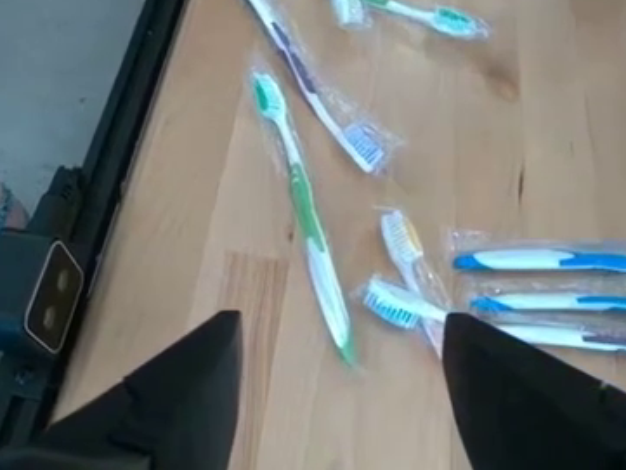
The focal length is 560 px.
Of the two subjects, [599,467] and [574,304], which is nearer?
[599,467]

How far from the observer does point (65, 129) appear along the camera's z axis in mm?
1252

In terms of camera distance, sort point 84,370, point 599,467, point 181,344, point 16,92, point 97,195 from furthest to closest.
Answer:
point 16,92 → point 97,195 → point 84,370 → point 181,344 → point 599,467

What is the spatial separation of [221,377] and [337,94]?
30.9cm

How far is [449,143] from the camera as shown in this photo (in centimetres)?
36.7

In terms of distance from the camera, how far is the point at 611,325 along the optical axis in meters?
0.323

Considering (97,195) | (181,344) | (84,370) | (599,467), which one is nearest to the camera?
(599,467)

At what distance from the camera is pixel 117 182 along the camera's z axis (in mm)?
319

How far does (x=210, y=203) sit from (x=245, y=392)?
10.8cm

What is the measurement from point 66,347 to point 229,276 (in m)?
0.089

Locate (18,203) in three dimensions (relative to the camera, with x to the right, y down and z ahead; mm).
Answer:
(-336, -36, 631)

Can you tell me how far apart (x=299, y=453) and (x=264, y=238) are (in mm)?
115

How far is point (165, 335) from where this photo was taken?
28.5 cm

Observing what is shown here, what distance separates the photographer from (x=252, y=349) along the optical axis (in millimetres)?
288

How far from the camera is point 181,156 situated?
33.3 centimetres

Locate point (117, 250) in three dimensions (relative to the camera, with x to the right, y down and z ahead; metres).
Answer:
(-0.106, 0.008, 0.302)

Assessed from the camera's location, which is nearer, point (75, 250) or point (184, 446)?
point (184, 446)

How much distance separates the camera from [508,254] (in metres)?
0.329

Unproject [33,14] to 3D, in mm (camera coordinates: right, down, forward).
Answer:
(-698, -550, 1387)

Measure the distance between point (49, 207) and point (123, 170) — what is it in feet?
0.230

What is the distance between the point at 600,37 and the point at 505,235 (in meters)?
0.207

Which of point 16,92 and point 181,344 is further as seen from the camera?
point 16,92

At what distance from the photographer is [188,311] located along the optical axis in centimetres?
29.2
